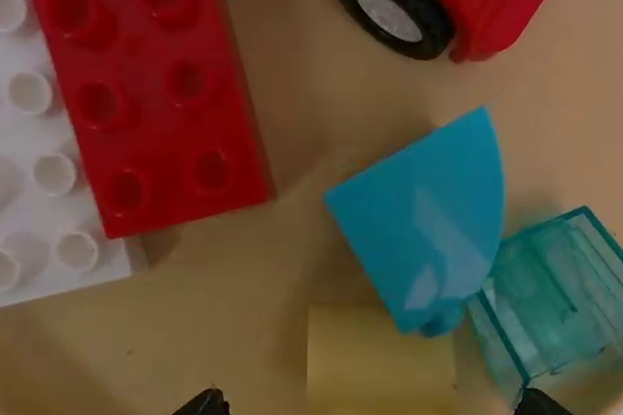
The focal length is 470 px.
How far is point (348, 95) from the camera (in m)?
0.11
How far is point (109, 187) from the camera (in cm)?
8.8
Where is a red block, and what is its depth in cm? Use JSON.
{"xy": [136, 26], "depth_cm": 8.5}
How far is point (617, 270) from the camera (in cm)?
10.3
